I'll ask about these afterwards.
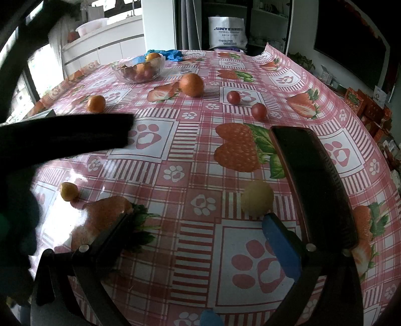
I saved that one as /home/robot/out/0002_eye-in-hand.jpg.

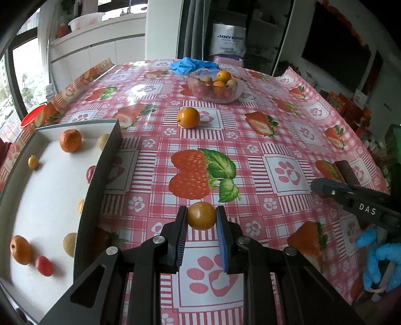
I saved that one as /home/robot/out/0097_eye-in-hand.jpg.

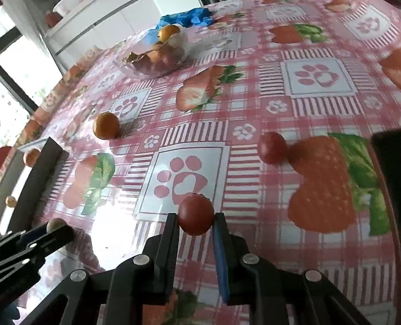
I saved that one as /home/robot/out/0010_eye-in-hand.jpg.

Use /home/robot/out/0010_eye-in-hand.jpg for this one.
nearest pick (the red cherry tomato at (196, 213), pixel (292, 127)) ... The red cherry tomato at (196, 213).
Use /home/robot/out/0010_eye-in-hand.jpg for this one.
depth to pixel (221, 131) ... 0.18 metres.
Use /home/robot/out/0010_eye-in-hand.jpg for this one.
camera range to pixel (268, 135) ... 0.14 metres.
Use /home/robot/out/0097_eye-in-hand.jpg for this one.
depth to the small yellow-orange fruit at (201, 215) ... 0.11 metres.
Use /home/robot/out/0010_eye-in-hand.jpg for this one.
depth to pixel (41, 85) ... 1.54 metres.
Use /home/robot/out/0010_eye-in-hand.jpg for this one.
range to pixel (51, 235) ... 0.15 metres.
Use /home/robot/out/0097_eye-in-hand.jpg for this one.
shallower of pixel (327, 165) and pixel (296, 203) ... Pixel (296, 203).
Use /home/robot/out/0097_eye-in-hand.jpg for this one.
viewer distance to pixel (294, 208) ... 0.17 metres.
